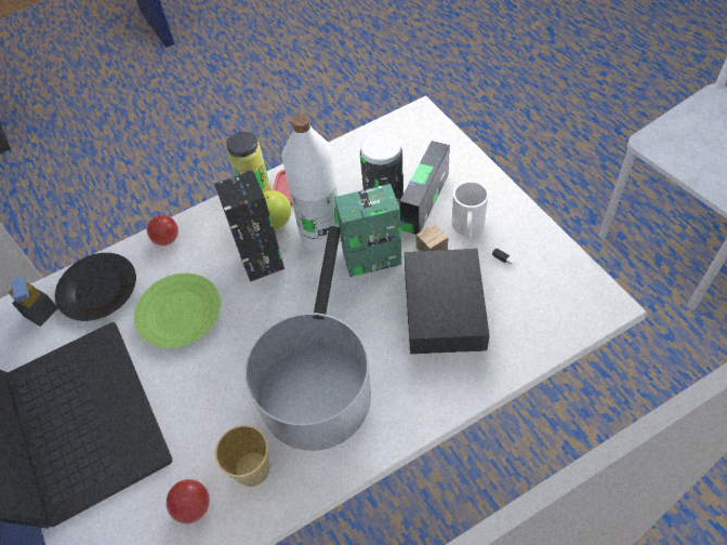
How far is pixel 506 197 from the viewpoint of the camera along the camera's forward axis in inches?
56.27

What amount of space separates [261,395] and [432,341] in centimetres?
31.1

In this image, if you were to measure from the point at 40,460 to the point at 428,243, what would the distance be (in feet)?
2.567

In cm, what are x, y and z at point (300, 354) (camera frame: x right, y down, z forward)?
(-11.4, 14.7, 124.8)

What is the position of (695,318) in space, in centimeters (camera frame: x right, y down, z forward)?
(107.6, 14.9, 229.6)

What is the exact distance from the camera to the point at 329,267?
1.198 metres

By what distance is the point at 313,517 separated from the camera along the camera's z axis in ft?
3.602

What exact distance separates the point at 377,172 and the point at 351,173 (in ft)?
0.542

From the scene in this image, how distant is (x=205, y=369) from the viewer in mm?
1247

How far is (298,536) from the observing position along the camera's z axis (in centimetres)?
197.6

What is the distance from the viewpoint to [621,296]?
4.192ft

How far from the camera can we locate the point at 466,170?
1.479 meters

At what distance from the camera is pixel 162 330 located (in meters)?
1.295

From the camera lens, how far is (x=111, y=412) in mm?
1196

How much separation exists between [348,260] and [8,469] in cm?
66.8

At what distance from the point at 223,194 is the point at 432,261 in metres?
0.396

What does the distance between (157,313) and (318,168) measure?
428 mm

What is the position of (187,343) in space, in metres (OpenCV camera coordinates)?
(-0.321, 0.129, 1.259)
